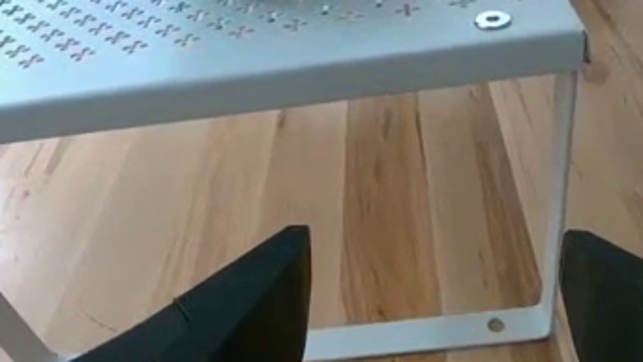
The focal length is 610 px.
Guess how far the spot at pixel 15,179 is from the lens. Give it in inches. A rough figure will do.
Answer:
15in from the camera.
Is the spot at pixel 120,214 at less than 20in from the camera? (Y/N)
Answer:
Y
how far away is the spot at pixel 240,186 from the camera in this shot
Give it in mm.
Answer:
About 341mm.
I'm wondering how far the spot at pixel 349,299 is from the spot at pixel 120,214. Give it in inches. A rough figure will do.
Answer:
That's roughly 6in.
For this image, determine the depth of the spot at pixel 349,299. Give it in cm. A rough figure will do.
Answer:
The spot at pixel 349,299 sits about 27cm away.
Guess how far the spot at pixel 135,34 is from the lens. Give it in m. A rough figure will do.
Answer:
I'd estimate 0.19m.
